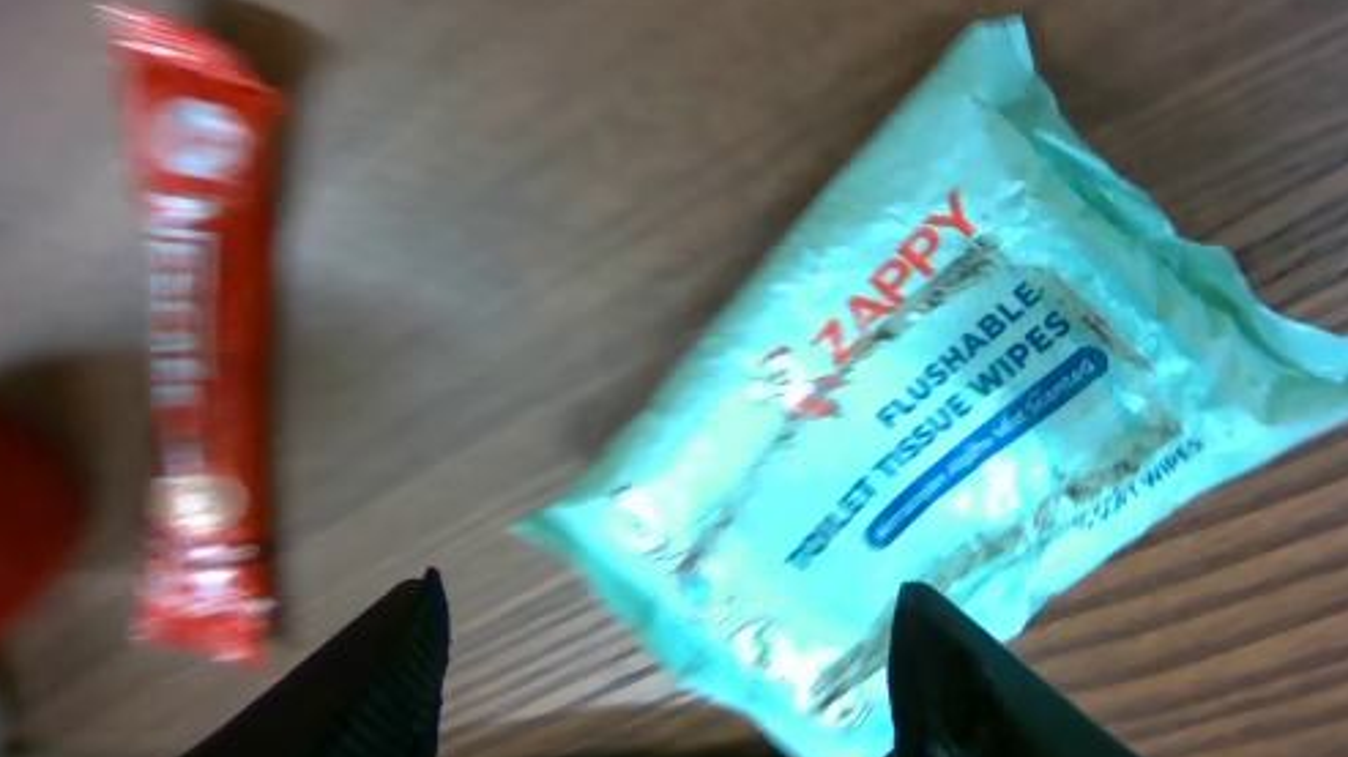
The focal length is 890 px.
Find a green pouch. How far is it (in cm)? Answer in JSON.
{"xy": [993, 370], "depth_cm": 13.4}
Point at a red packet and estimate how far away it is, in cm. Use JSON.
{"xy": [198, 107], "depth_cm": 17.1}
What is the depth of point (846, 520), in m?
0.147
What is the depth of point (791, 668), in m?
0.155
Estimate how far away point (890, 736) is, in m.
0.157
